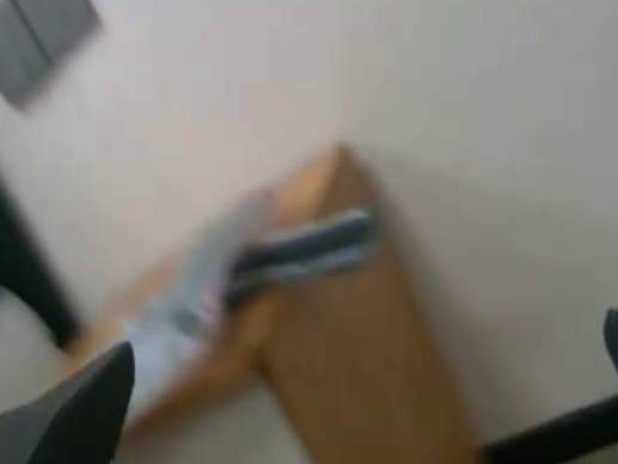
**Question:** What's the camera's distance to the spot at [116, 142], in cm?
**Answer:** Maybe 78.3 cm.

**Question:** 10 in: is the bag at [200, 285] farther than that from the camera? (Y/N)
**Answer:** Y

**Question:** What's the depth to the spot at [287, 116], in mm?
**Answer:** The camera is 709 mm from the spot at [287, 116].

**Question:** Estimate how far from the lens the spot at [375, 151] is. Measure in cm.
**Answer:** Close to 69.4 cm.

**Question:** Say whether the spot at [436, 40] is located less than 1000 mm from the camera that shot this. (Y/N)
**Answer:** Y

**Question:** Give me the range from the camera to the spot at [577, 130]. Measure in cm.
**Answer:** The camera is 62.8 cm from the spot at [577, 130].

